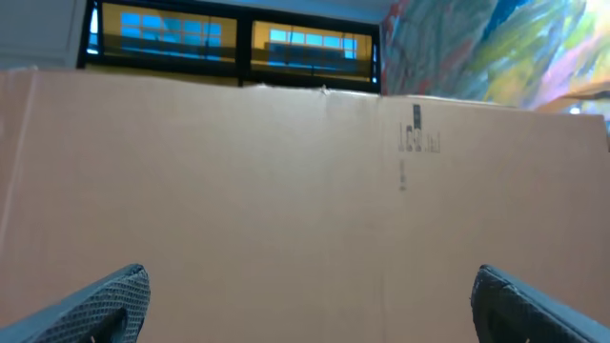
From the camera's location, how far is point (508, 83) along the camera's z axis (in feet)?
4.12

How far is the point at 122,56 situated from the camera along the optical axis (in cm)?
203.0

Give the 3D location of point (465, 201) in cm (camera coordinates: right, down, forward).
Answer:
(39.9, 7.3, 77.6)

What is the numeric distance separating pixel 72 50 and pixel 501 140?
2.48 meters

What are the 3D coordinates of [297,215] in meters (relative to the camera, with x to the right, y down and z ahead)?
(-0.020, 0.097, 0.694)

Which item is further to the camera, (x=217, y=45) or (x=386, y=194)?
(x=217, y=45)

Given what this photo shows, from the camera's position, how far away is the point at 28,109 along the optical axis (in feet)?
2.09

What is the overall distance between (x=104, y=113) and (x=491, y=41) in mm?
1500

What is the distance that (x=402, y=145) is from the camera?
768mm

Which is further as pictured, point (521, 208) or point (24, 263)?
point (521, 208)

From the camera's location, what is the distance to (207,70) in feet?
6.81

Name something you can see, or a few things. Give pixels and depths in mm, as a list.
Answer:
- cardboard wall [287,171]: 706 mm

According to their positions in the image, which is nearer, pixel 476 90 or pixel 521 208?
pixel 521 208

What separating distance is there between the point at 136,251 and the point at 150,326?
0.63m

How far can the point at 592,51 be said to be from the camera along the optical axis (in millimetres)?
987

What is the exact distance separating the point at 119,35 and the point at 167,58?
35.1 cm

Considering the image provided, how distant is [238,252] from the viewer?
0.66 m

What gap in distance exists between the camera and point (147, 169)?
65.6 cm
